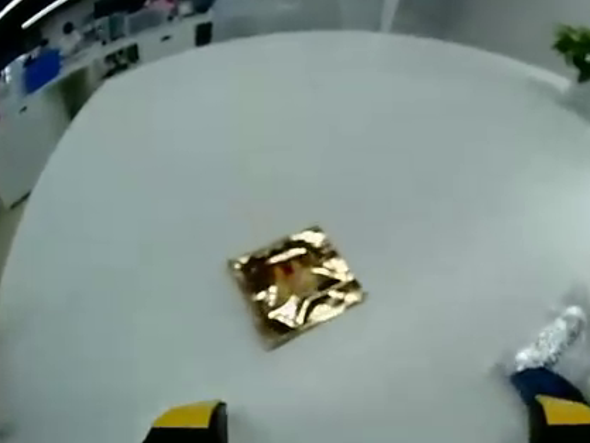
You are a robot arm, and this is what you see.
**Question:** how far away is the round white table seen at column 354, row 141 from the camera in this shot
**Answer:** Around 275 mm.

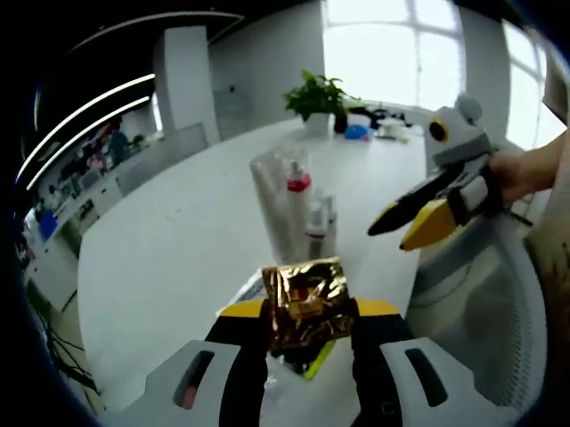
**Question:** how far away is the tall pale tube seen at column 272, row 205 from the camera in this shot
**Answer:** Around 213 mm.

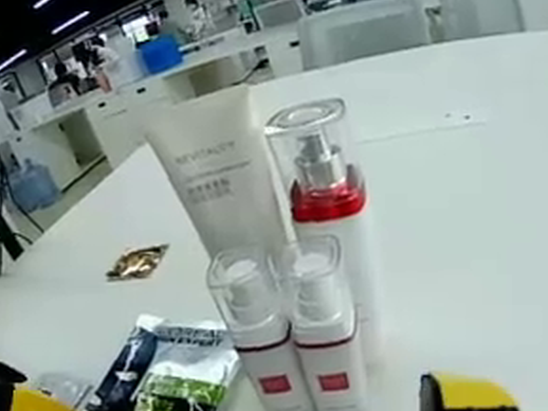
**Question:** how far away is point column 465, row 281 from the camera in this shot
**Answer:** Around 277 mm.

